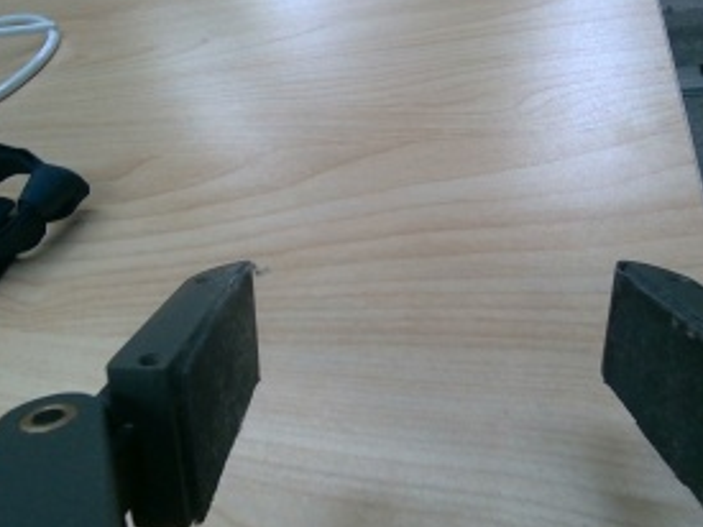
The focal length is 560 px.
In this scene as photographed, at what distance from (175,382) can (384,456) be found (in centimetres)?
7.1

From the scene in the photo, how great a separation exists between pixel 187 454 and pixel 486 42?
0.21 meters

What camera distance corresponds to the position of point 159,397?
0.229 ft

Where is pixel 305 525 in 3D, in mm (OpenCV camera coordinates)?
(-10, 58, 122)

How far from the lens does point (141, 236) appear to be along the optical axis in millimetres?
202

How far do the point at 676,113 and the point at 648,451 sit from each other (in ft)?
0.39

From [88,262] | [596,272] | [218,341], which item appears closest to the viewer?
[218,341]

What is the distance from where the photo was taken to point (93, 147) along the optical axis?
0.825 ft

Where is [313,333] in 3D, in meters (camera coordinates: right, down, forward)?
(-0.010, 0.020, 0.155)

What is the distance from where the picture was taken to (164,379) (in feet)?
0.23

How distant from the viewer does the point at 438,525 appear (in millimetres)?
115

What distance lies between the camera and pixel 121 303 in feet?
0.60

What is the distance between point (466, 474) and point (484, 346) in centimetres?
3.3

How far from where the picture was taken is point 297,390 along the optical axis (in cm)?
14.5

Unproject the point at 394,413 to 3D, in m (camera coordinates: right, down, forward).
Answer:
(0.011, 0.036, 0.134)

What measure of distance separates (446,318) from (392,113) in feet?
0.32

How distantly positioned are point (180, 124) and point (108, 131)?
1.44 inches

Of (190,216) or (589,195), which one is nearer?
(589,195)

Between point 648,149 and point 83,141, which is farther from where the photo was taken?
point 83,141

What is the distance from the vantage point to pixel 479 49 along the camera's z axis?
22.7cm

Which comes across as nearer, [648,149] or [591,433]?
[591,433]

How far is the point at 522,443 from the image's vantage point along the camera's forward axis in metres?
0.12

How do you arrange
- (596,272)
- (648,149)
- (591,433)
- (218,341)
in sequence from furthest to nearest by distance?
(648,149) > (596,272) > (591,433) > (218,341)
